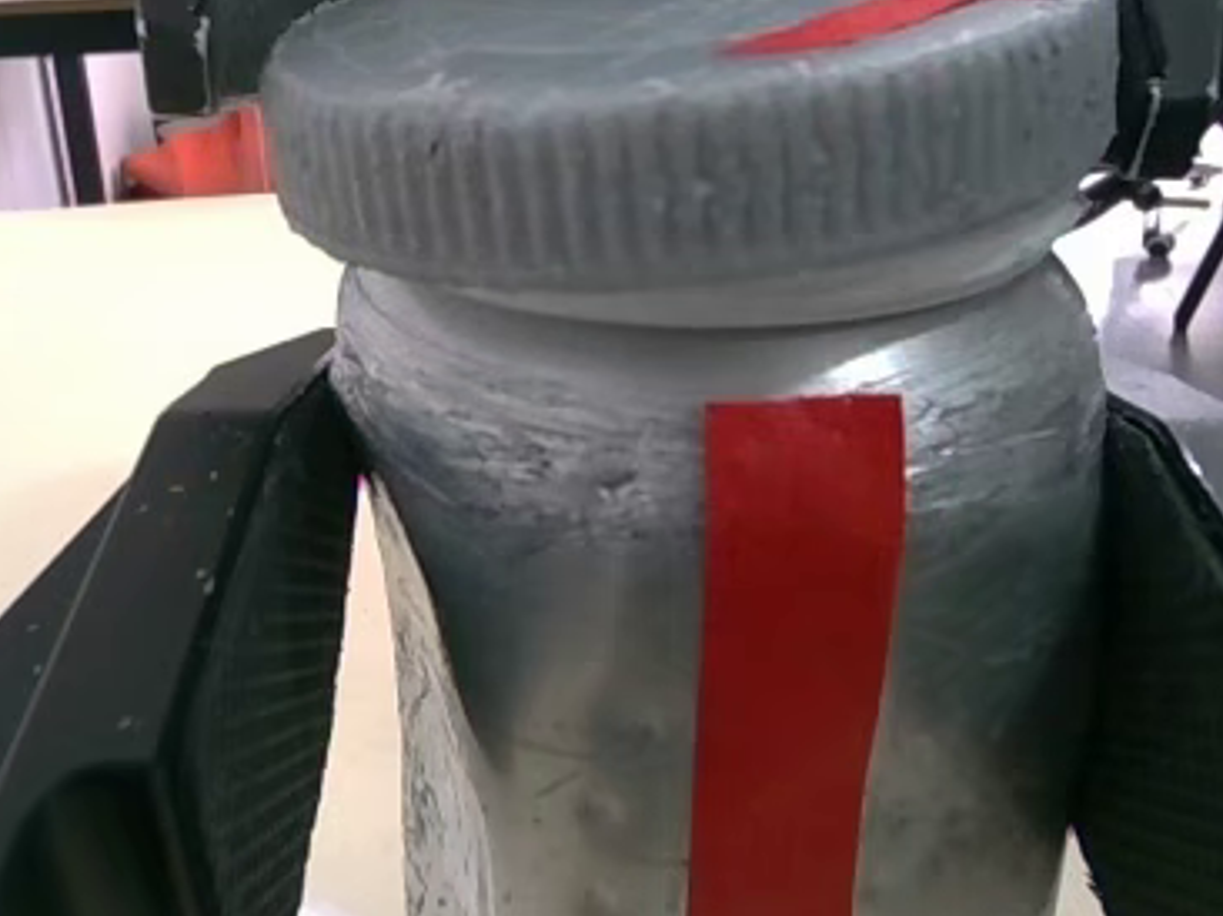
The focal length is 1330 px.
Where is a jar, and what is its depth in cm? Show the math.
Location: (716, 827)
Endpoints: (379, 504), (1097, 504)
Apparent size = 1097 − 379 = 718 px
True size ≈ 4.3 cm
Distance from the camera = focal length × true size ÷ apparent size = 1330 × 4.3 ÷ 718 = 8.0 cm
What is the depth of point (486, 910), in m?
0.084
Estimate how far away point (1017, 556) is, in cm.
7.2
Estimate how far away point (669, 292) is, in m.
0.064
